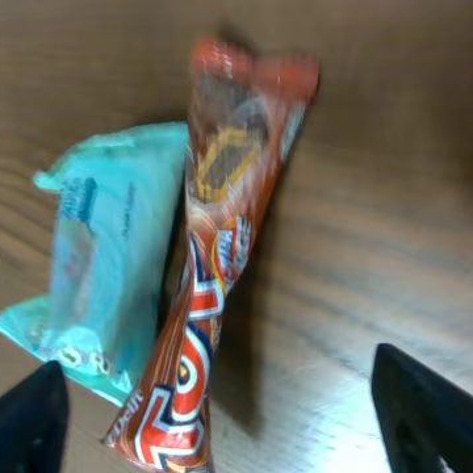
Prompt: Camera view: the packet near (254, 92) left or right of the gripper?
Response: right

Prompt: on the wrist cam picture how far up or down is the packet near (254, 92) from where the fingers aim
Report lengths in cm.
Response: up by 5.3

